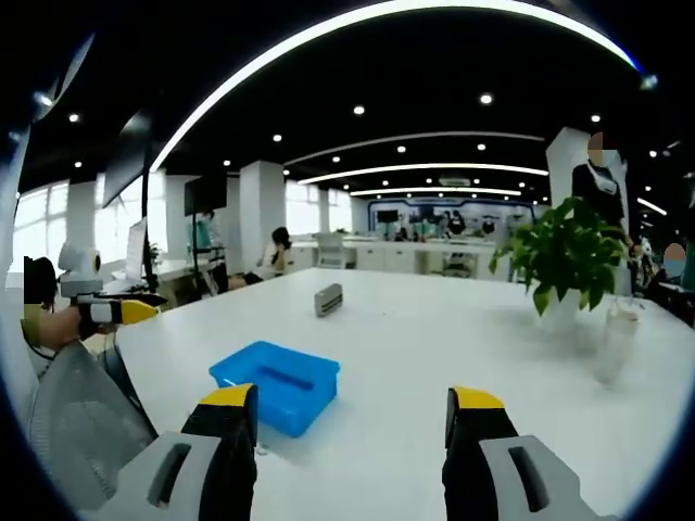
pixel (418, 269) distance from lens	2.95m
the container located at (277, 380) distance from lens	0.34m
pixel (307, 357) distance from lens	0.33m
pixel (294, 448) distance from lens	0.21m
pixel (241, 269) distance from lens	4.64m
